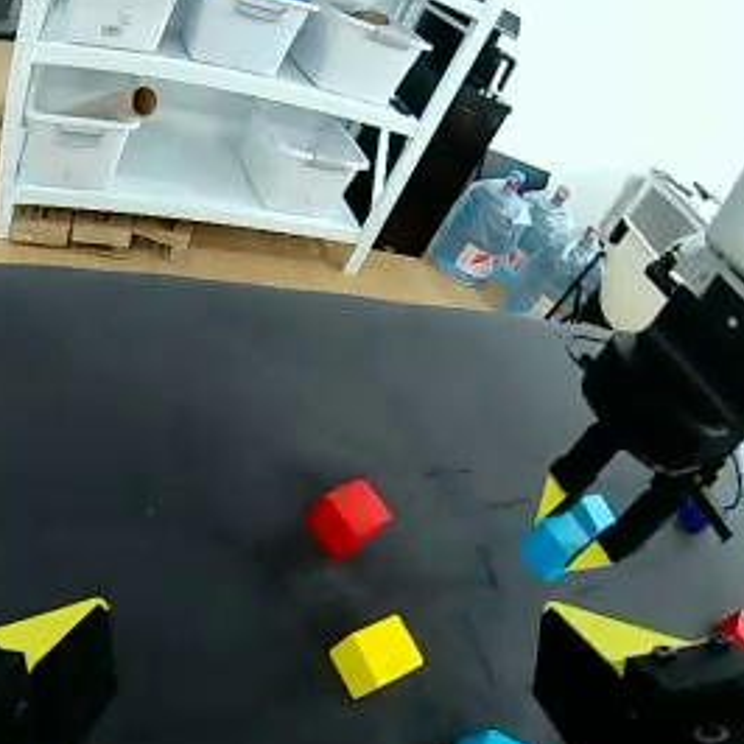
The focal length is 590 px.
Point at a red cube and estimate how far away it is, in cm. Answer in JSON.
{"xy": [348, 516], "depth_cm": 31.7}
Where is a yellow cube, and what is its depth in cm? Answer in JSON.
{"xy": [373, 655], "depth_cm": 26.6}
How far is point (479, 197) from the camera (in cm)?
205.2
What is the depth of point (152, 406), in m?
0.350
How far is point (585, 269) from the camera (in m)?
1.849
